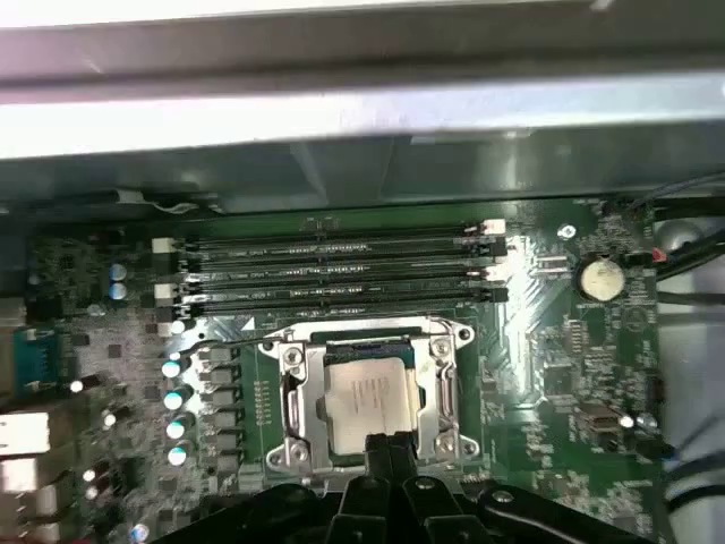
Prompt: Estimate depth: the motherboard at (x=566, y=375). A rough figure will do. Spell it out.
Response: twenty-one centimetres

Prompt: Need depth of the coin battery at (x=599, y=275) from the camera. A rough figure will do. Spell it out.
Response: twenty centimetres

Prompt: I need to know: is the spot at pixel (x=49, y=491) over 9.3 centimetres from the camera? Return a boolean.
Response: true

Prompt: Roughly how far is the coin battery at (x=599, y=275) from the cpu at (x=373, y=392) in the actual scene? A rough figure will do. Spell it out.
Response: twelve centimetres

